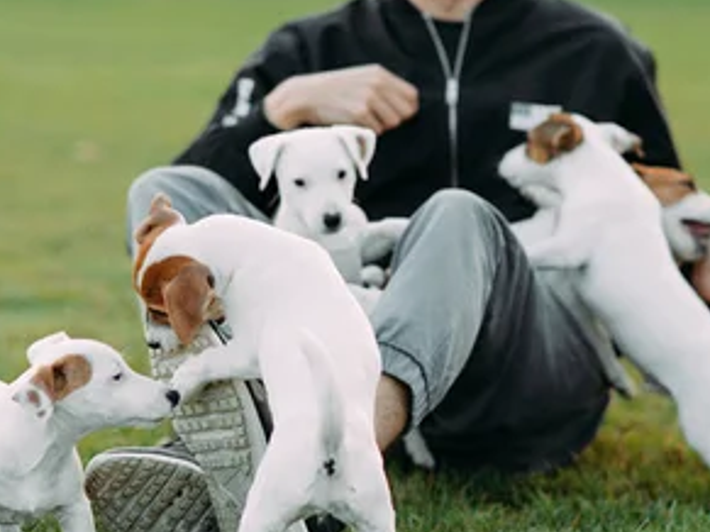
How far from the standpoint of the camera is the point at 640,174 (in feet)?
16.4

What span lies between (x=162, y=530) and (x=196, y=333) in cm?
65

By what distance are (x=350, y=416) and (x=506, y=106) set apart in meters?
1.99

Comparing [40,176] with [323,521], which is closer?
[323,521]

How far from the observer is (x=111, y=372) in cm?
342

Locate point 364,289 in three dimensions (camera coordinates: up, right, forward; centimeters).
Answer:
(-6, 2, 431)

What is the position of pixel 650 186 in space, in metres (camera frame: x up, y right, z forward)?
(0.23, 0.85, 4.97)

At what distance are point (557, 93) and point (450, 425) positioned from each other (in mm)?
1172

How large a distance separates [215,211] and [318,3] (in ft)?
56.3

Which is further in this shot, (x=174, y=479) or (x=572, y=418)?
(x=572, y=418)

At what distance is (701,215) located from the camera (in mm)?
4938

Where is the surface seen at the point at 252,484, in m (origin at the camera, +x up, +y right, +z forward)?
(-0.46, -0.21, 3.56)

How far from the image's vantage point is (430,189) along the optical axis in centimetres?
514

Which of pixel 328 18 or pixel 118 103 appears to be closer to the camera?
pixel 328 18

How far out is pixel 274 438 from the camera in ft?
10.9

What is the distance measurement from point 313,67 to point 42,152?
613cm

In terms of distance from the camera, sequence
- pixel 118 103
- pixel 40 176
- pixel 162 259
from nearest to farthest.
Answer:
pixel 162 259 → pixel 40 176 → pixel 118 103

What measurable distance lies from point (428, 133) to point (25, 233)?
3865mm

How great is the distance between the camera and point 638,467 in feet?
16.6

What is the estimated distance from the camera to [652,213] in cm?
468

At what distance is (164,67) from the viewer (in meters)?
16.0

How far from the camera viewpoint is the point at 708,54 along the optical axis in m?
17.4

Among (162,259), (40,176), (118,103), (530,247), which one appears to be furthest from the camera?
(118,103)
